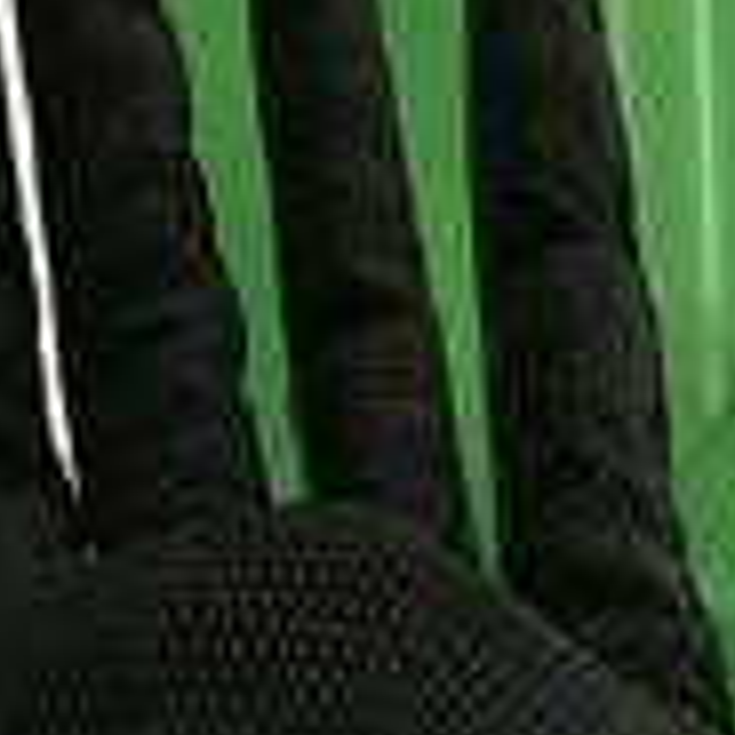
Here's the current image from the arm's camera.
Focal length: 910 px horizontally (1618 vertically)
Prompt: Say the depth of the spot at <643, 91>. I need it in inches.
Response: about 52.0 in

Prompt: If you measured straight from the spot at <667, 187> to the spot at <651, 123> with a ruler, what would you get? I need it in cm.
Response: about 5.7 cm

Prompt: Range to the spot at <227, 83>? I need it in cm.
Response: about 135.9 cm

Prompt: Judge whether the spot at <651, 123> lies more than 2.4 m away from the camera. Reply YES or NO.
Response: NO

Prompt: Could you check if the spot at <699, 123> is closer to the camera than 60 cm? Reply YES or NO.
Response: NO

